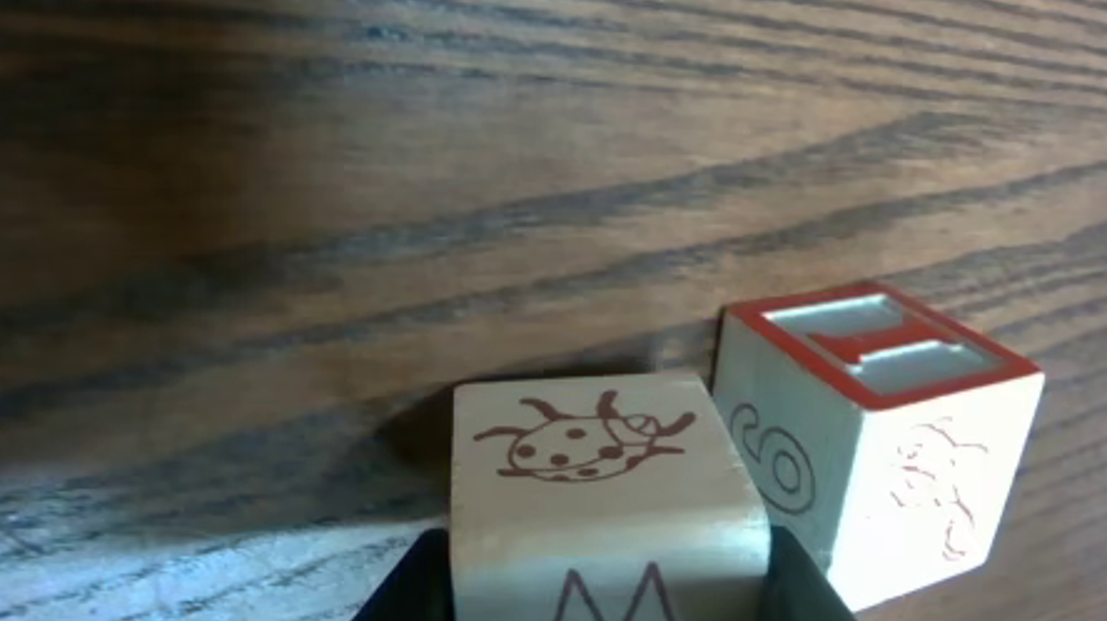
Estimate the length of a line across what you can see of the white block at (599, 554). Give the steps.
Physical size ≈ 3.0 cm
Endpoints: (452, 556), (768, 552)
Apparent size = √((768 - 452)² + (556 - 552)²) = 316 px
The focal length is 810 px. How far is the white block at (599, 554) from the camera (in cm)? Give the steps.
Distance = focal length · physical size / apparent size = 810 · 3.0 / 316 = 7.7 cm
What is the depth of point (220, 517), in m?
0.093
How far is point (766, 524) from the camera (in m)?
0.079
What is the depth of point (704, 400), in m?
0.096
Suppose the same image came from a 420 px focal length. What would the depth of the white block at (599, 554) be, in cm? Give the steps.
Distance = focal length · physical size / apparent size = 420 · 3.0 / 316 = 4.0 cm
